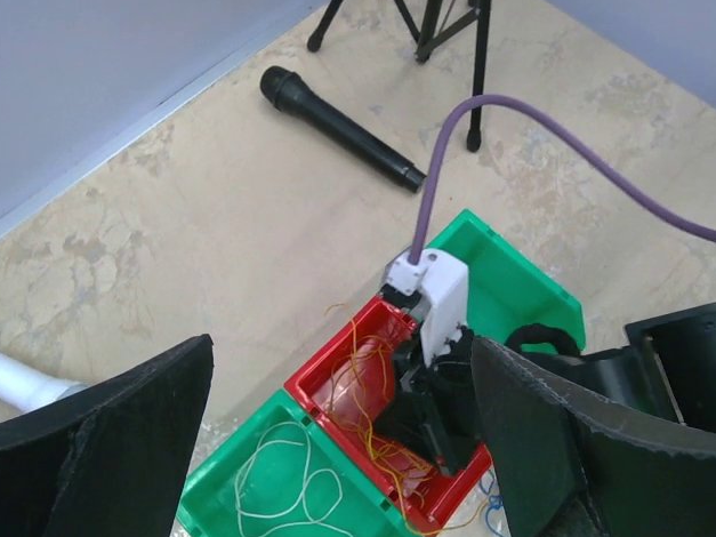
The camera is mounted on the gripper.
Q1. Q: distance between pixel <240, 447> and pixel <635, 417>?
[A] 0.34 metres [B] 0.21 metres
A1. [A]

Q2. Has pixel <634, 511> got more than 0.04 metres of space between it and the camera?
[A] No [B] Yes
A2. [B]

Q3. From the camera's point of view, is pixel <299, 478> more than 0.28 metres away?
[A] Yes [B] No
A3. [A]

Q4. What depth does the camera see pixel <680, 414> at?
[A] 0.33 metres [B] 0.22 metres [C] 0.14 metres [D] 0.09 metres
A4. [B]

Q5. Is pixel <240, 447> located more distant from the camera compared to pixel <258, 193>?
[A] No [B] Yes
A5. [A]

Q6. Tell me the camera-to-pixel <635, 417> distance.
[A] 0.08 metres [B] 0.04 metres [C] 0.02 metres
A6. [A]

